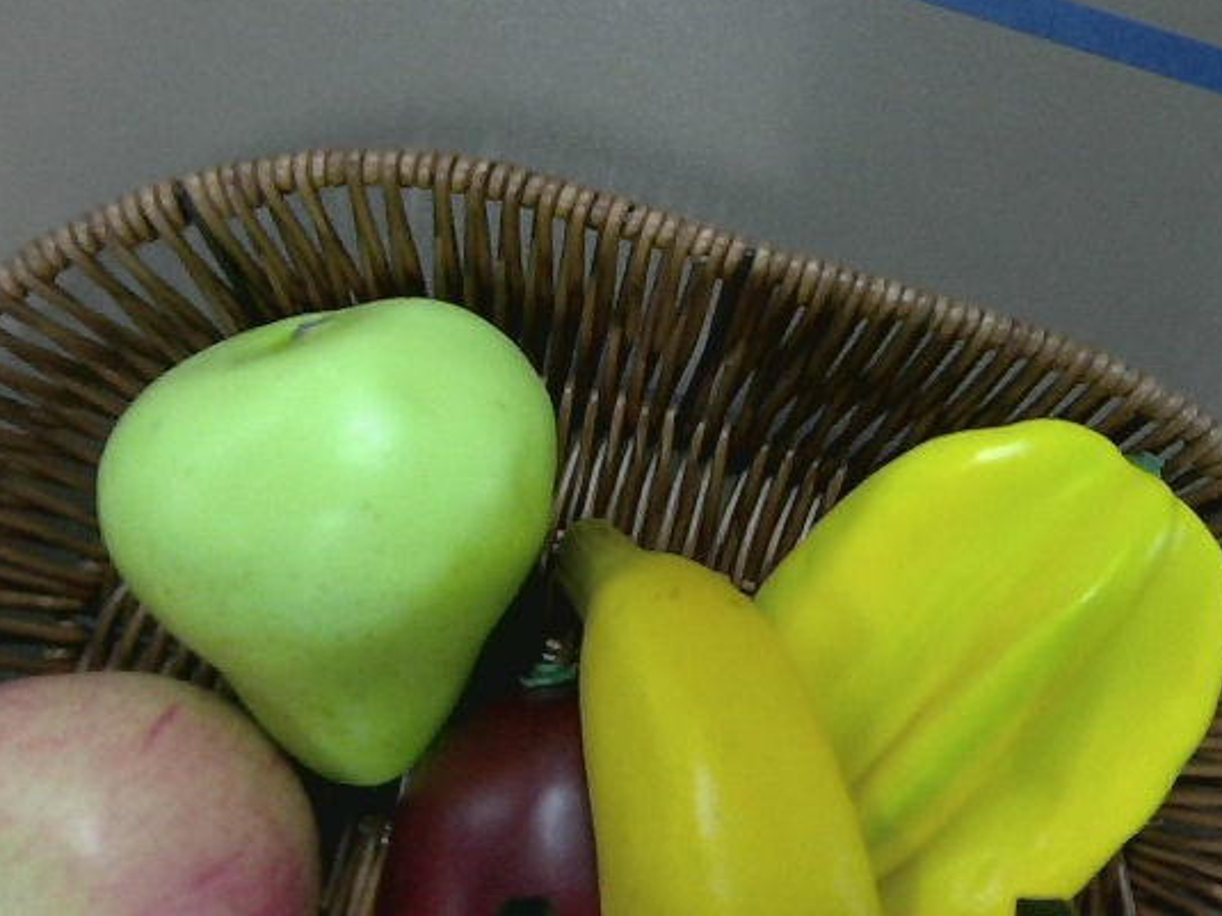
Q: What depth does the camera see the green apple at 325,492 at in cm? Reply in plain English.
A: The green apple at 325,492 sits about 15.9 centimeters away.
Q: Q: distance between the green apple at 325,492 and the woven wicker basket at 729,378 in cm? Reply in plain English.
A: Estimated: 8.6 centimeters.
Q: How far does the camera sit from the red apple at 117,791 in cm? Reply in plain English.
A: Its depth is about 15.8 centimeters.
